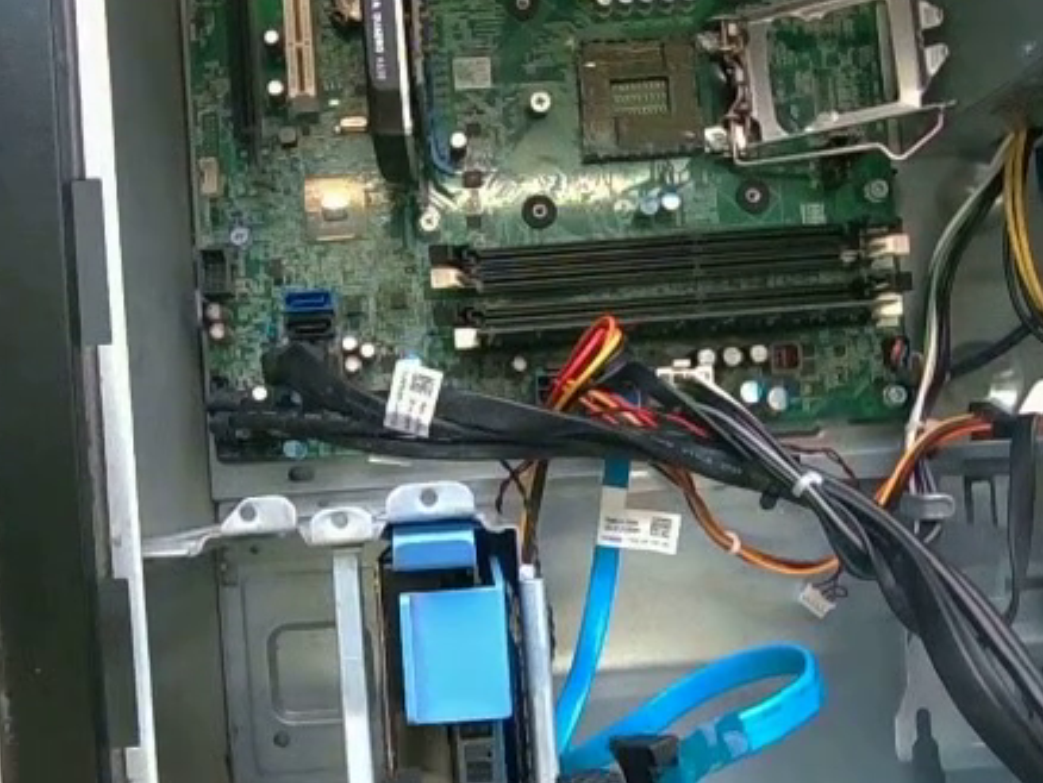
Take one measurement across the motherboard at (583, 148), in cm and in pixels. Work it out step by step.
Physical span ≈ 23.9 cm
Opposite edges: (191, 148), (894, 148)
Span in pixels = 894 - 191 = 703 px
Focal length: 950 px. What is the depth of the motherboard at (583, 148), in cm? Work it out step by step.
Distance = focal length * physical span / span in pixels = 950 * 23.9 / 703 = 32.3 cm
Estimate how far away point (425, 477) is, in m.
0.34
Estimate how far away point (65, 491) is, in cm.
17.3
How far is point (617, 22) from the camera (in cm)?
33.2
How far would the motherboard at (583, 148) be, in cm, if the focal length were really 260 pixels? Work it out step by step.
Distance = focal length * physical span / span in pixels = 260 * 23.9 / 703 = 8.8 cm
